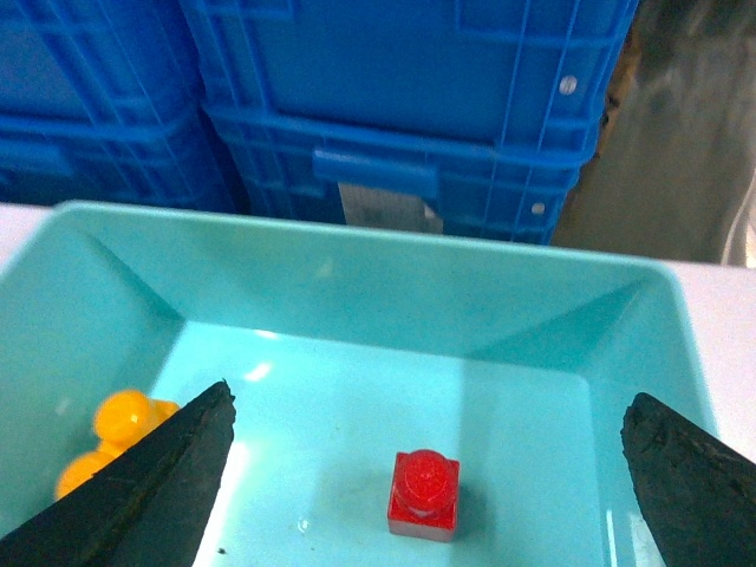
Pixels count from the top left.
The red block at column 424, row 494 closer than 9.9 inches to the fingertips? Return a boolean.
true

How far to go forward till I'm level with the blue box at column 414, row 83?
about 29.2 centimeters

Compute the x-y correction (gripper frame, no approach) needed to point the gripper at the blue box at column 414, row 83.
right 0.7 centimeters, up 3.2 centimeters

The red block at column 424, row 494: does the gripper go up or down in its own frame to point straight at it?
down

